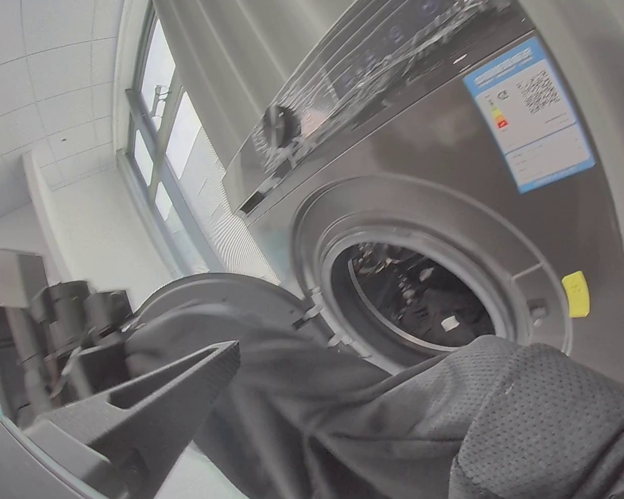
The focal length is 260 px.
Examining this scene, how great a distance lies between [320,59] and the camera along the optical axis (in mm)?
241

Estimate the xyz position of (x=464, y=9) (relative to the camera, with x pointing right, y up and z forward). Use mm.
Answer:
(103, 171, 118)

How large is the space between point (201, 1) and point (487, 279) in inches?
55.69

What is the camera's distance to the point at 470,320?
42.8 cm

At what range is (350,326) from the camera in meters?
0.50

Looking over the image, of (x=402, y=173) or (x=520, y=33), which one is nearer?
(x=520, y=33)

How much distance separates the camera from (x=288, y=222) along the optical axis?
44.2 cm

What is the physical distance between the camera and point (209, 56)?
0.95 m

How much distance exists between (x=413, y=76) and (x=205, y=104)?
1.21 meters

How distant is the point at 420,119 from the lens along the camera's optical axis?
0.654 feet

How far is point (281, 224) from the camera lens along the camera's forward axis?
46.0cm

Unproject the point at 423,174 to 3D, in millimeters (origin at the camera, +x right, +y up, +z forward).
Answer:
(106, 72, 229)

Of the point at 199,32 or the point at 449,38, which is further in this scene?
the point at 199,32

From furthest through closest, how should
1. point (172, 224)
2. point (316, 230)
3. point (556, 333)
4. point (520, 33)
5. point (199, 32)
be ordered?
point (172, 224), point (199, 32), point (316, 230), point (556, 333), point (520, 33)

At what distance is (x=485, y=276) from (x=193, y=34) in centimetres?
145.8

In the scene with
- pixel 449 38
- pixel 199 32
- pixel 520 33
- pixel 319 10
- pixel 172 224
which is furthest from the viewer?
pixel 172 224

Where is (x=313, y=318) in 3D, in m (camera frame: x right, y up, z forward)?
(0.001, -0.136, 0.519)

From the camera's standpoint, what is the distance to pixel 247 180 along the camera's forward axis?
452 mm

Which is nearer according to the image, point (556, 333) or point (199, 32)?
point (556, 333)

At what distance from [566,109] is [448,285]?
39.0 centimetres

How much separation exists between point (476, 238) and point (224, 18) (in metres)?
1.20

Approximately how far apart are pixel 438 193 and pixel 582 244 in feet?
0.47

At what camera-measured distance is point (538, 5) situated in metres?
0.09
